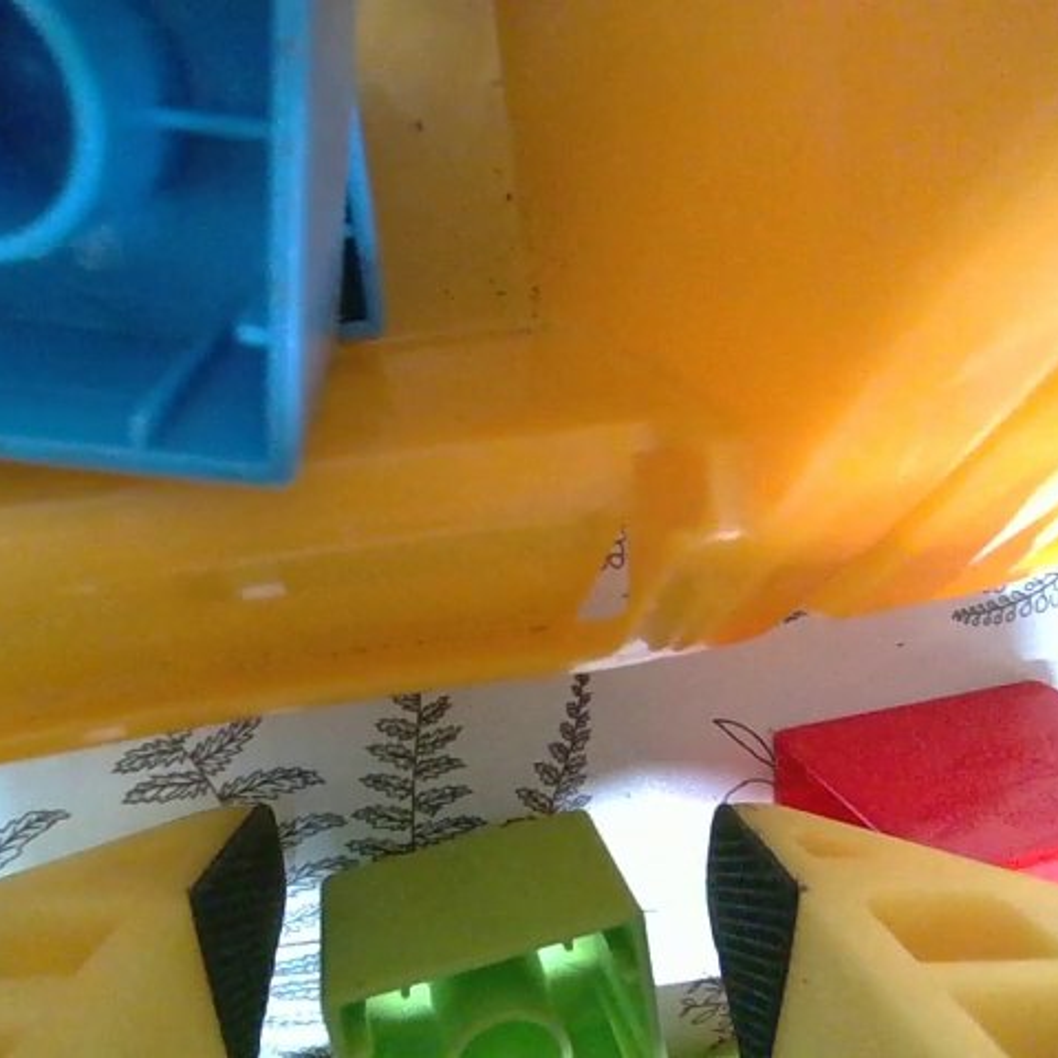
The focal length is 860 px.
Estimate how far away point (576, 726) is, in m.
0.103
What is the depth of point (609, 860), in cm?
9.1
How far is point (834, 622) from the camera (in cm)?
10.6
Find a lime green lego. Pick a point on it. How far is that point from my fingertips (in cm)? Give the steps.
Where the fingertips would meet: at (495, 844), depth ≈ 9.4 cm
Lime green lego: at (494, 942), depth ≈ 8.2 cm
Forward = object depth − fingertip depth = 8.2 − 9.4 = -1.2 cm
Right of the fingertips ≈ 0.0 cm
Down from the fingertips ≈ 0.5 cm
Straight-line distance = √(forward² + right² + down²) = √((-1.2)² + 0.0² + 0.5²) = 1.3 cm
